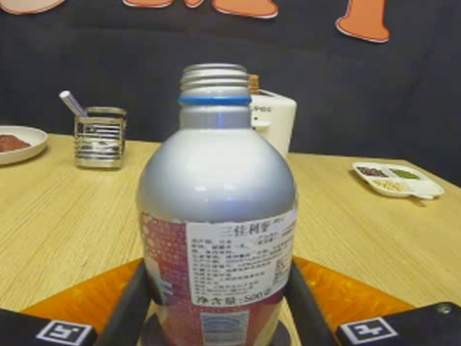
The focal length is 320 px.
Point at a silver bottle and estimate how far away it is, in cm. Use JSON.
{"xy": [215, 182], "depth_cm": 10.1}
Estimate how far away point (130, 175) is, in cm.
43.1
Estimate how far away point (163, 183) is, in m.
0.11
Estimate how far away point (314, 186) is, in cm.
46.4
